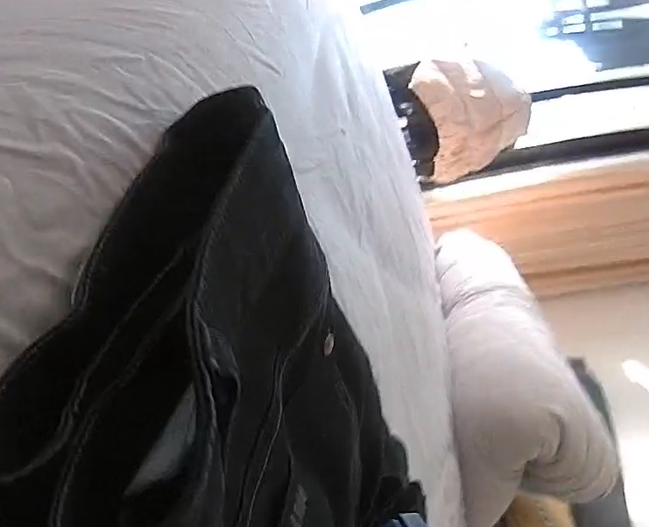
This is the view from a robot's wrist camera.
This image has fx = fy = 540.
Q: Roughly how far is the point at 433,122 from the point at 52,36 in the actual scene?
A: About 2.3 metres.
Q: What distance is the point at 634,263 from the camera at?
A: About 3.1 metres.
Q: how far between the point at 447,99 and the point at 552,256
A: About 1.4 metres.
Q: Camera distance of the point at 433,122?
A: About 2.4 metres.
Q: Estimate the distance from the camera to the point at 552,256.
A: About 3.2 metres.
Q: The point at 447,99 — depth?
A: About 2.3 metres.
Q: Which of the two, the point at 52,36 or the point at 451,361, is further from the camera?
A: The point at 451,361.
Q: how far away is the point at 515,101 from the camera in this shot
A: About 2.4 metres.
